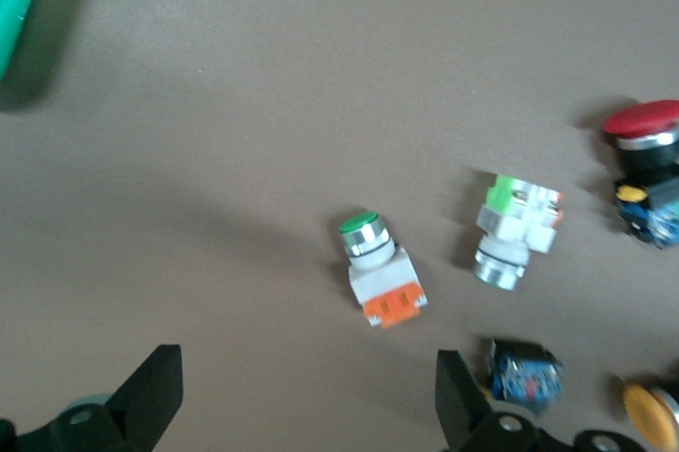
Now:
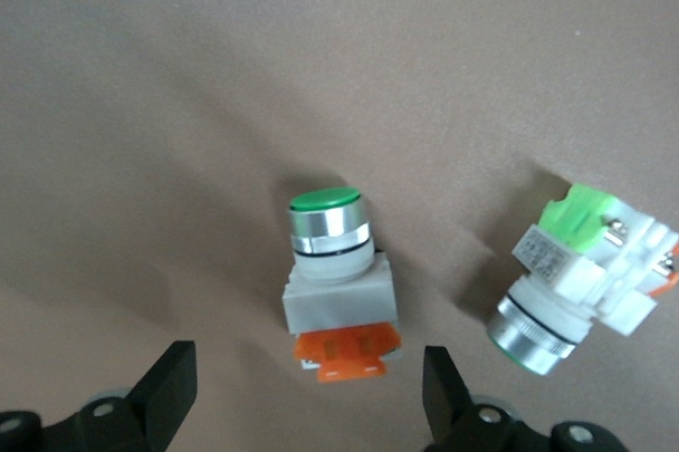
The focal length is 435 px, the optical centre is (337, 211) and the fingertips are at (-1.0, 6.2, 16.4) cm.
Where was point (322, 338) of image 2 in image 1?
[378, 301]
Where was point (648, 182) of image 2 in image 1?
[542, 162]
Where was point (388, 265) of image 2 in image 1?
[404, 250]
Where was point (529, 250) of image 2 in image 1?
[483, 219]
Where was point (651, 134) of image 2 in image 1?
[534, 135]
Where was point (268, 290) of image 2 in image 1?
[337, 282]
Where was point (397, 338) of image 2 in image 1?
[421, 290]
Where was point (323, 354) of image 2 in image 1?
[381, 310]
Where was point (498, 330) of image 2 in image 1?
[479, 271]
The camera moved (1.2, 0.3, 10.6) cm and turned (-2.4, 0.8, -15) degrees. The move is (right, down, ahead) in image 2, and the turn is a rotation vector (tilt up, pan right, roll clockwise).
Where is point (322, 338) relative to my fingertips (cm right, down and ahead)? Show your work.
Match in image 1: (378, 301)
Lens distortion: small
With the camera's turn undone = (378, 301) rotated by (2.4, -0.8, 15) degrees = (350, 289)
Disparity in y = 289 − 338 = -49 px
Pixels from centre = 289 − 211 = 78 px
Depth = (focal length × move down − pixels from centre × move ahead) / disparity = (435 × 0.3 − 78 × 10.6) / (-49) = (130.5 − 826.8) / (-49) = -696.3 / (-49) = 14.2 cm
Right of the camera = (x − centre x) × depth / focal length = (322 − 337) × 14.2 / 435 = -0.5 cm
Down from the camera = (y − centre y) × depth / focal length = (338 − 211) × 14.2 / 435 = 4.1 cm
From the fingertips = (right, down, depth) − fingertips = (-0.5, 4.1, 14.2) − (-1.0, 6.2, 16.4) = (0.5, -2.1, -2.2) cm
Is that point where the fingertips would close? no
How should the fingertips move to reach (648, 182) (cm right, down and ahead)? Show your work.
Match in image 1: (542, 162)
Lens distortion: small
With the camera's turn undone = (542, 162) rotated by (2.4, -0.8, 15) degrees = (543, 198)
Disparity in x = 543 − 648 = -105 px
Pixels from centre = 543 − 337 = 206 px
Depth = (focal length × move right − pixels from centre × move ahead) / disparity = (435 × 1.2 − 206 × 10.6) / (-105) = (522 − 2183.6) / (-105) = -1661.6 / (-105) = 15.8 cm
Right of the camera = (x − centre x) × depth / focal length = (648 − 337) × 15.8 / 435 = 11.3 cm
Down from the camera = (y − centre y) × depth / focal length = (182 − 211) × 15.8 / 435 = -1.1 cm
From the fingertips = (right, down, depth) − fingertips = (11.3, -1.1, 15.8) − (-1.0, 6.2, 16.4) = (12.3, -7.3, -0.6) cm
Is that point where the fingertips would close? no
